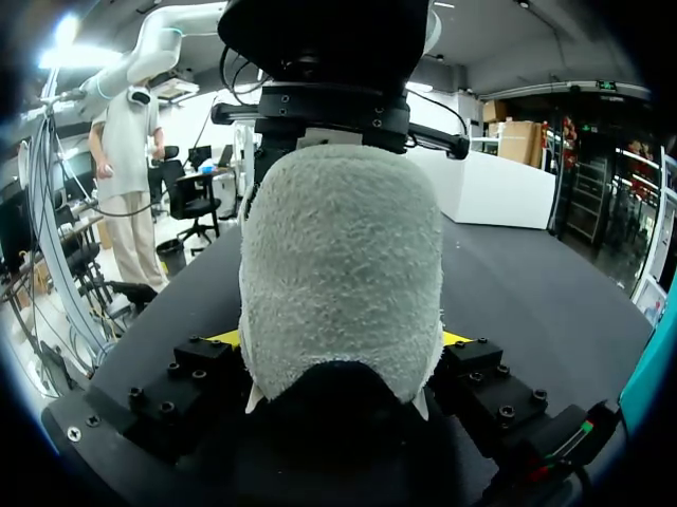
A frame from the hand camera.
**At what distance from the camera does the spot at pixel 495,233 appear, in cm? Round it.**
34cm.

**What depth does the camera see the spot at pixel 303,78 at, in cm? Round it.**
9cm.

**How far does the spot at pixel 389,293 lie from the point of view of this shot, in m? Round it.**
0.06m.

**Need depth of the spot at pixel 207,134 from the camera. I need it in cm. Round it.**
377cm.

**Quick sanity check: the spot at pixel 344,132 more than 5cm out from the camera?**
Yes.

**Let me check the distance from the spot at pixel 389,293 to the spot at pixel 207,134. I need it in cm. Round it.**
531cm.

